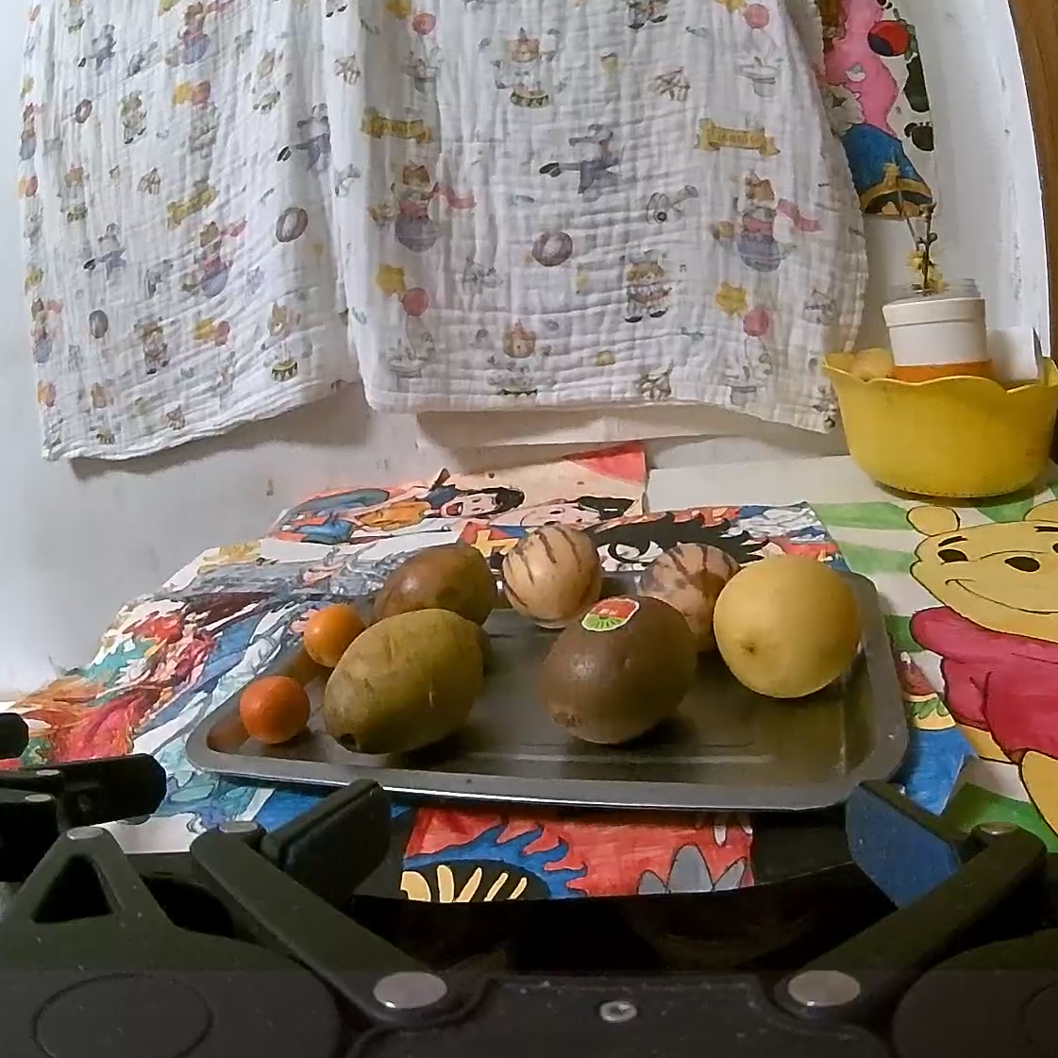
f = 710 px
Suppose the smooth pale yellow fruit at (786, 627) gets towed away from the kiwi. Which side of the smooth pale yellow fruit at (786, 627) is at the front, right or left? right
Someone directly in front of the camera, looking back at it, wants to face the yellow bowl at (945, 432). Should they turn right or left? left
If this photo were printed on thin paper and viewed through the back against a light, would the kiwi appear to the right or left of the smooth pale yellow fruit at (786, 627)? right
Poking the yellow bowl at (945, 432) so it moves toward the image's vertical centre line: left or right side? right
